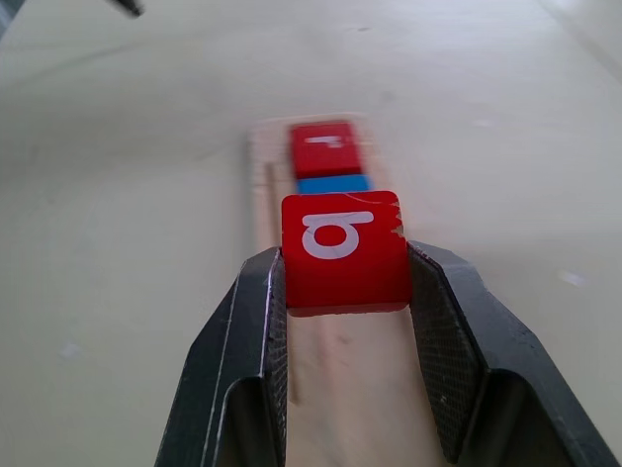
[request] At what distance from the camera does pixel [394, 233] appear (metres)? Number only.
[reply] 0.099
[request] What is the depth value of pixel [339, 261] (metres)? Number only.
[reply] 0.097
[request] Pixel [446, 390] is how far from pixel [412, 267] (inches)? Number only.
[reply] 1.2
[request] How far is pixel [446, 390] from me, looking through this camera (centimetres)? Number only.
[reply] 6.9
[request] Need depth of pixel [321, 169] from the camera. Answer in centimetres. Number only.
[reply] 16.3
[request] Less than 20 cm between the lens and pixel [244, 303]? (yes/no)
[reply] Yes.
